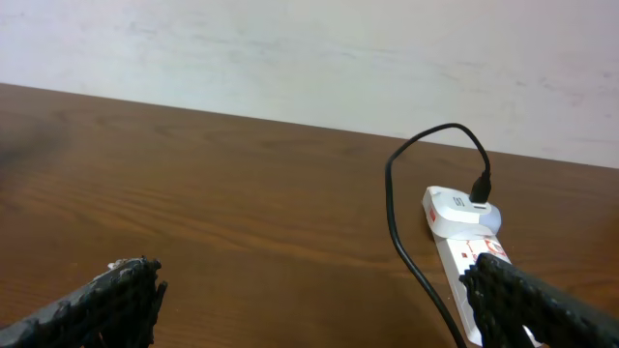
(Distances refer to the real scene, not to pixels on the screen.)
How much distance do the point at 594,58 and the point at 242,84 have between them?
0.600 meters

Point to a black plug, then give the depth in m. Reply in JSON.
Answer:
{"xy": [481, 188], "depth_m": 0.334}

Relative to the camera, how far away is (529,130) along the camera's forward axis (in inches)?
22.78

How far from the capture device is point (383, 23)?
52.1 centimetres

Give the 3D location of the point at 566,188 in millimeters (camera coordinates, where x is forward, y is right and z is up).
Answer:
(486, 406, -26)

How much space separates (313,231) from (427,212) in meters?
0.134

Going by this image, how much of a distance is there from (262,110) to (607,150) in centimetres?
65.5

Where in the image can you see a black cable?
(392, 218)

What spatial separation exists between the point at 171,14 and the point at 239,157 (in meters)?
0.296

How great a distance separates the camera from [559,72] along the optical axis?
20.61 inches

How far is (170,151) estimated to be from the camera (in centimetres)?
49.2

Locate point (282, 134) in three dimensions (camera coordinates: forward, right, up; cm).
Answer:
(57.5, -4.3, 6.9)

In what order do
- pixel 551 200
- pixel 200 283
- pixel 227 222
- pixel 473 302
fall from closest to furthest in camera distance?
pixel 473 302
pixel 200 283
pixel 227 222
pixel 551 200

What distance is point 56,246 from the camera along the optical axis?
12.19 inches

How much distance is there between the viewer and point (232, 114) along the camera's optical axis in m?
0.639

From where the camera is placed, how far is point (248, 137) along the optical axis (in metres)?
0.551

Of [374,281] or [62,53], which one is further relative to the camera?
[62,53]

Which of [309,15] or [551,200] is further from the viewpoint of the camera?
[309,15]

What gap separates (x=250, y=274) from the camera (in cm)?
30.1
